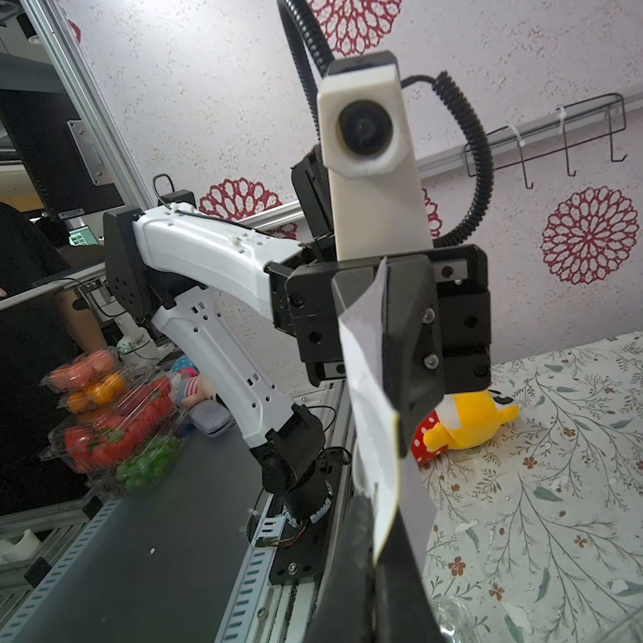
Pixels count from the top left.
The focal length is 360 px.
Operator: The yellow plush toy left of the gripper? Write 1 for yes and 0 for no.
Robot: 0
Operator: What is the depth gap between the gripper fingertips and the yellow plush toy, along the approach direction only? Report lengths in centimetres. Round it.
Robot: 32 centimeters
